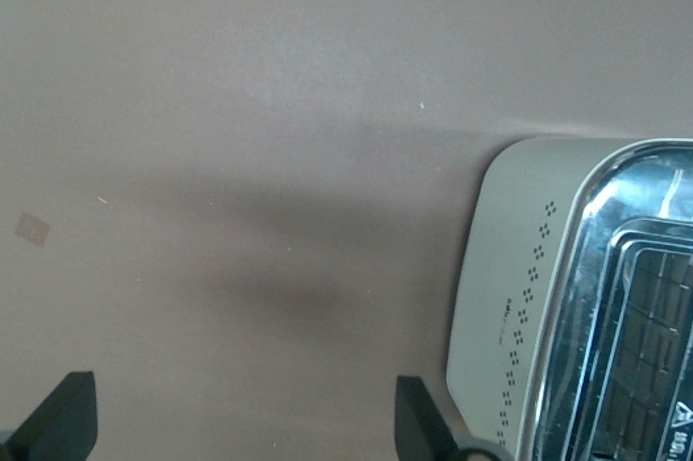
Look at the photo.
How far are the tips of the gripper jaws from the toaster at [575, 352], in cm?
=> around 19.5cm
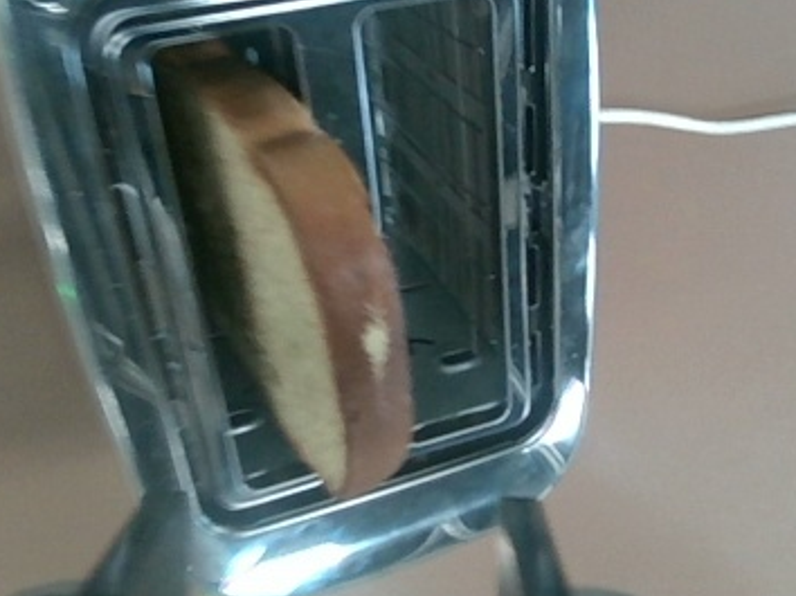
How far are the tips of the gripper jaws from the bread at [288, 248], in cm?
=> around 6.2cm
